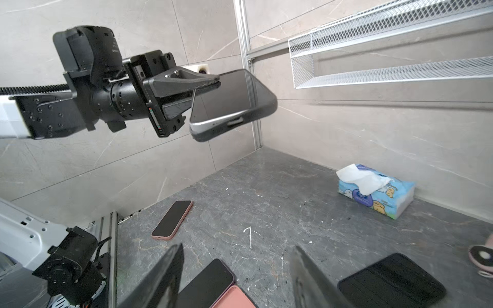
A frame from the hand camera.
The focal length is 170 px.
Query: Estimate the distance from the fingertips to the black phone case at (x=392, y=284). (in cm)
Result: approximately 37.5 cm
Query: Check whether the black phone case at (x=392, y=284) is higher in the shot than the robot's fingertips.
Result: no
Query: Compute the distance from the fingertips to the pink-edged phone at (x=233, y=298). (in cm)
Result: approximately 31.8 cm
